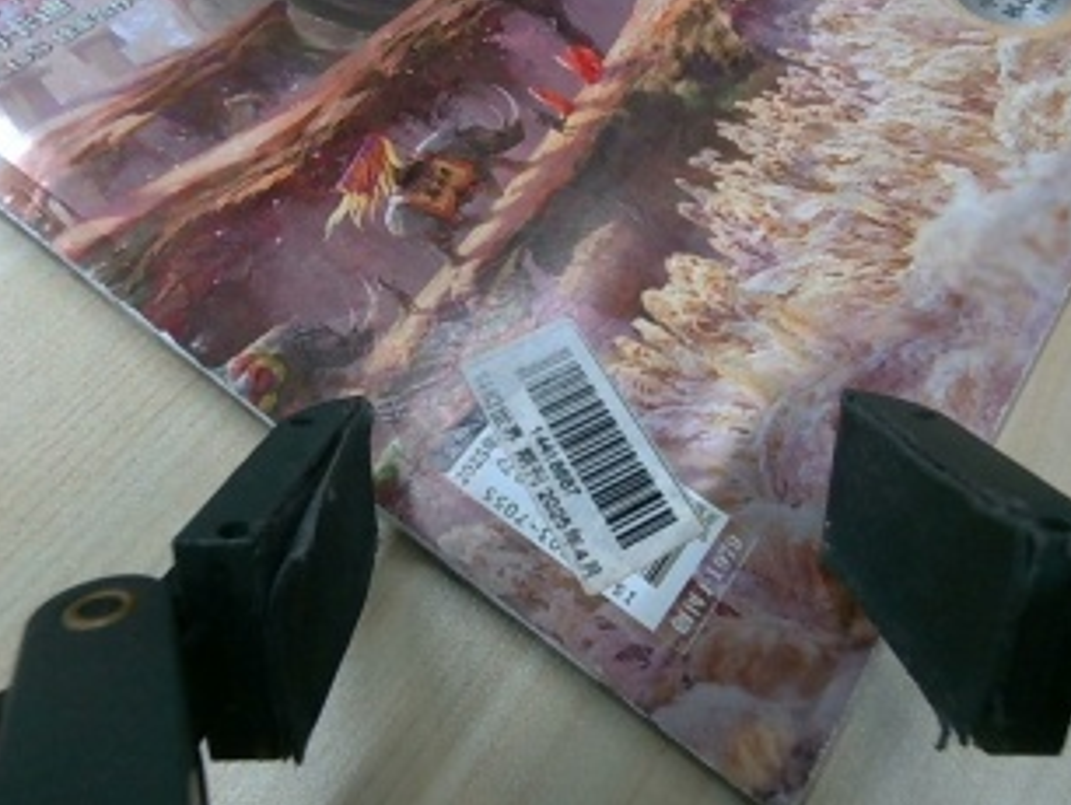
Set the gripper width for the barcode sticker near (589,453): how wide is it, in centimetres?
Somewhere near 2.0 cm.

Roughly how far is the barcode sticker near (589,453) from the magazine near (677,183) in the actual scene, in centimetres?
They're about 5.6 cm apart.

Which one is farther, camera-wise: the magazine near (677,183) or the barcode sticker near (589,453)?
I think the magazine.

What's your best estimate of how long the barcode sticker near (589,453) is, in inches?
1.6 in end to end.

